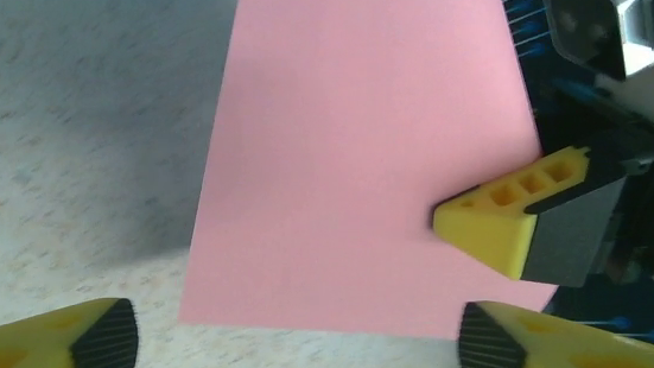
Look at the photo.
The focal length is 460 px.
(1) As viewed from the wrist camera, by how much is the paper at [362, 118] above or below the gripper's line? Measure in mm. Digits only. Count down as positive.
Solution: -7
(2) Should the end effector go left or right so it's aligned with the paper?
Solution: right
(3) remaining fingertip advance to the paper? Measure in mm. Digits only.
Solution: 91
